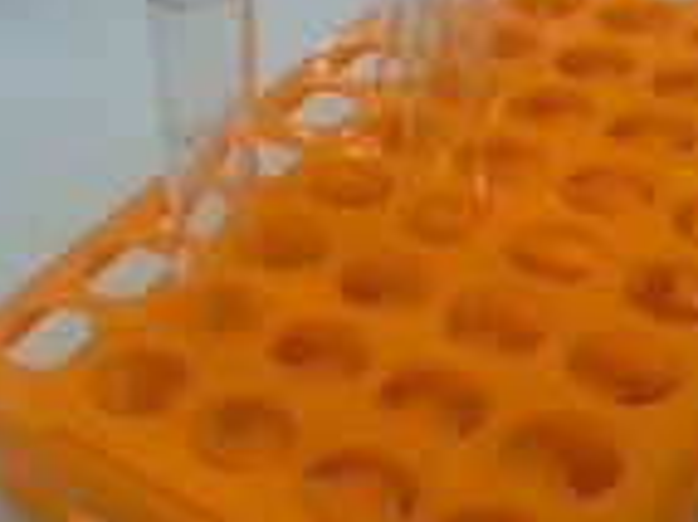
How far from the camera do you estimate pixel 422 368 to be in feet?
0.608

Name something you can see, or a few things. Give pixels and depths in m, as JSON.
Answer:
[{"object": "orange rack", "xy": [500, 300], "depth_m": 0.199}]

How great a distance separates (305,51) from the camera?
0.373 m

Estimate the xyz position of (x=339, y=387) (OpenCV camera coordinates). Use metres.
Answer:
(-0.002, 0.022, 0.181)

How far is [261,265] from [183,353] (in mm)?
35

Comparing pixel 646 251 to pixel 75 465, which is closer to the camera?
pixel 75 465

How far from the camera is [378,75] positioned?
0.818 ft

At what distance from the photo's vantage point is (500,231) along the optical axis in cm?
21.3

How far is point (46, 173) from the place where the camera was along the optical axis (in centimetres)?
32.2

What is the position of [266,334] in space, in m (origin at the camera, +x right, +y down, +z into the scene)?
(-0.015, 0.013, 0.191)

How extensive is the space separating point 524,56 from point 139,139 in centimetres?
12.9

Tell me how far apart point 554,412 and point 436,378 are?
2.0cm

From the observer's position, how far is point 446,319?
0.193 m

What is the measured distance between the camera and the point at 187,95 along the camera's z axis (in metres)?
0.160

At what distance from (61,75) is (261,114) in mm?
147

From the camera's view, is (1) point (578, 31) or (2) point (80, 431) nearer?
(2) point (80, 431)

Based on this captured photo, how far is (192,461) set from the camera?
16.8 cm
